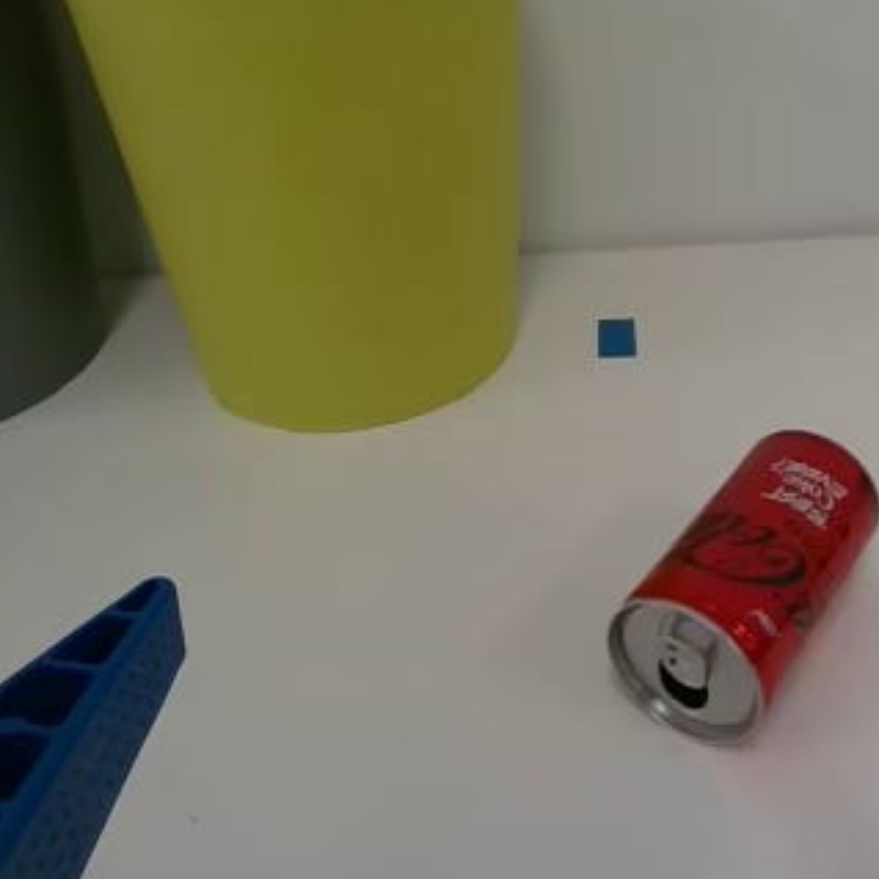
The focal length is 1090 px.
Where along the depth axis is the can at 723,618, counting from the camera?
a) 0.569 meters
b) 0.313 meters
b
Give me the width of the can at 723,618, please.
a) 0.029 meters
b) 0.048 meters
b
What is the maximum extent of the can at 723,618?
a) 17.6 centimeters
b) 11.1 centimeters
b
